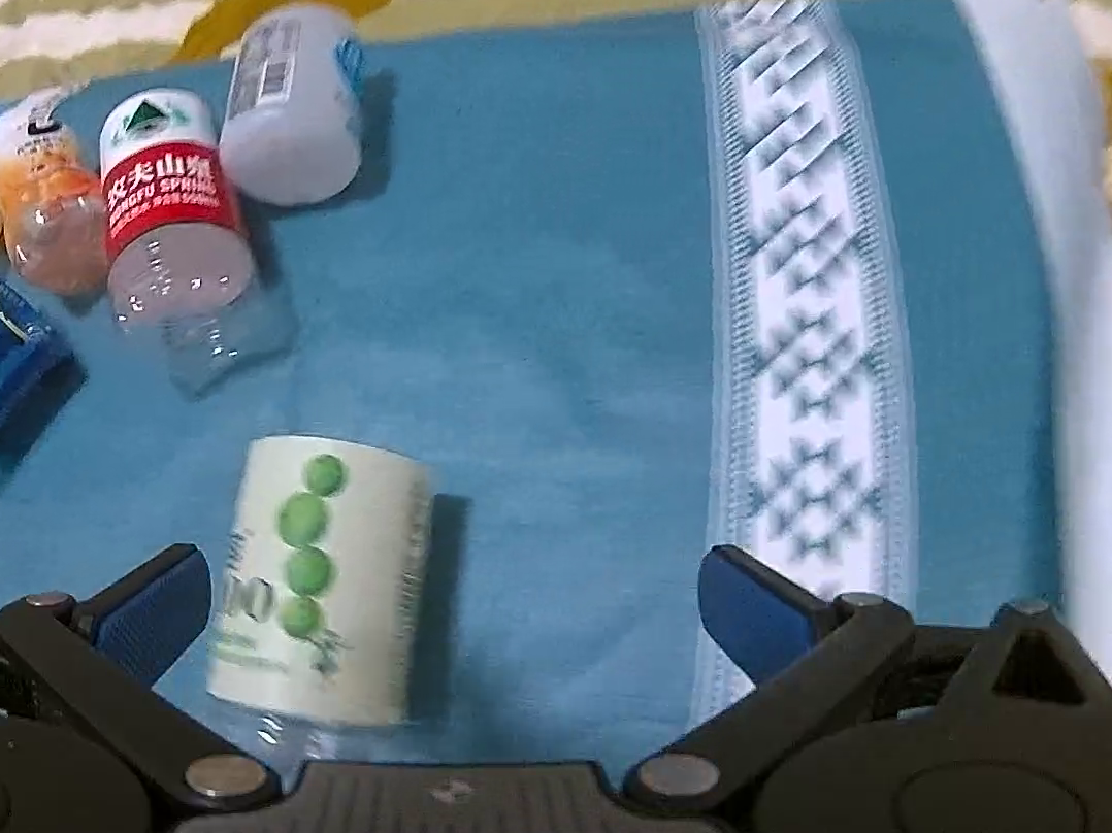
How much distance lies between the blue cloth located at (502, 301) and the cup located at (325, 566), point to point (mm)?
131
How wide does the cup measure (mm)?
59
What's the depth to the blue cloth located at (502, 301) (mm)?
296
